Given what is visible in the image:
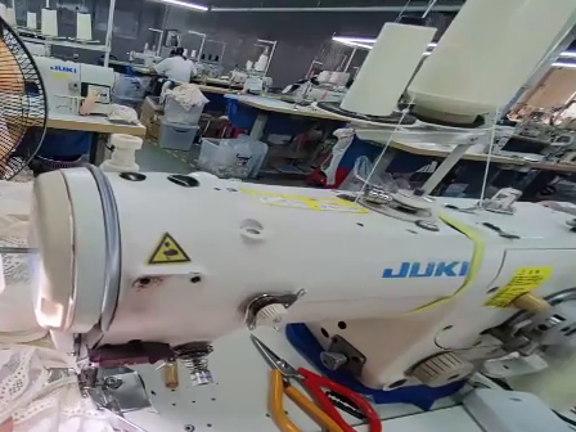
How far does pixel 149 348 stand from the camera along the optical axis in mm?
216

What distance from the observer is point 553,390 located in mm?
471

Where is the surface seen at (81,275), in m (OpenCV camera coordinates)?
(-0.086, 0.031, 0.157)

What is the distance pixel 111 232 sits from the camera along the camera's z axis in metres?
0.17

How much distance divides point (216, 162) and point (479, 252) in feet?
11.34

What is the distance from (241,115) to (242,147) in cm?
46.6

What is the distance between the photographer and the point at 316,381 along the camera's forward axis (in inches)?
15.61

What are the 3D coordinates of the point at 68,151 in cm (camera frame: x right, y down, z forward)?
(-103.5, -43.6, 188.8)

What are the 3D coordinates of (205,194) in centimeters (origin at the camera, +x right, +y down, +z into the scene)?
(-4.2, -1.5, 21.4)

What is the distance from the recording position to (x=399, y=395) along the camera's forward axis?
0.41 meters

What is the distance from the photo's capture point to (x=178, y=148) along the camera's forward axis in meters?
4.45

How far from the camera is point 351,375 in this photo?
0.40 metres

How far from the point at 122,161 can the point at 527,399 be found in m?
0.49

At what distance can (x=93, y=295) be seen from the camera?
161mm

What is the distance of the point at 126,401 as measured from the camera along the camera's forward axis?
0.29 metres
